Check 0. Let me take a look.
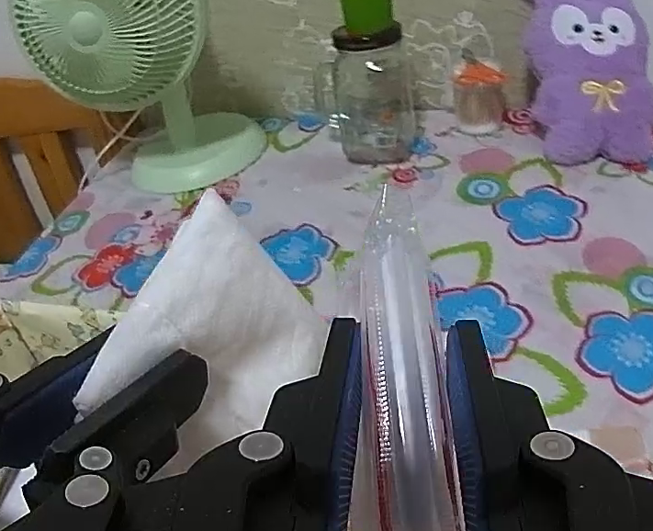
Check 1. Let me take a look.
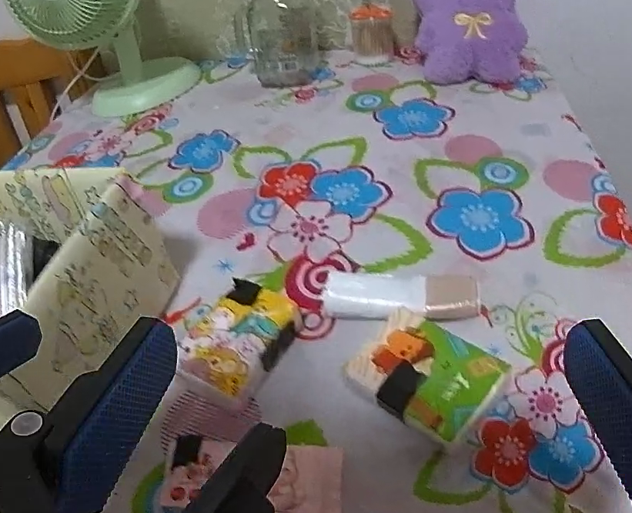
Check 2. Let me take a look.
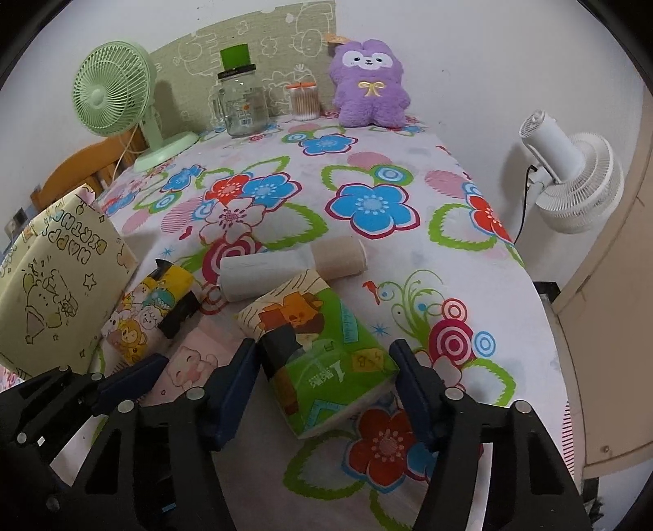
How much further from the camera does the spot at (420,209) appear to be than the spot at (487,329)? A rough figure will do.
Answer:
My estimate is 3 inches.
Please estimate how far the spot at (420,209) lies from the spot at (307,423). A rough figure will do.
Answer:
~7 inches
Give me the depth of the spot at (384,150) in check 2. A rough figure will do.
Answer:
Roughly 11 inches.
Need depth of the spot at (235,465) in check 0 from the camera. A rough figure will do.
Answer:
That's 3 inches.
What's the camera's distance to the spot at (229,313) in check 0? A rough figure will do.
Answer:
Depth: 6 inches.
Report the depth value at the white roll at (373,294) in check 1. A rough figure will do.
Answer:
I'd estimate 11 inches.
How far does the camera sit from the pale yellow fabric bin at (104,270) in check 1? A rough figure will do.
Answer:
Roughly 10 inches.
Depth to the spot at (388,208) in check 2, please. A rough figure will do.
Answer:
That's 8 inches.
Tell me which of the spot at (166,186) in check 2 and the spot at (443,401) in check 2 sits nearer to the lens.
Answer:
It's the spot at (443,401) in check 2.
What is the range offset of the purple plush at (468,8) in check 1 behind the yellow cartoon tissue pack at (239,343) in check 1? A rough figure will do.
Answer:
Roughly 8 inches farther from the camera.
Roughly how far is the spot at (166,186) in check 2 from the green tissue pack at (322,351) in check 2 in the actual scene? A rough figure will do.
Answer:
I'd say 14 inches.
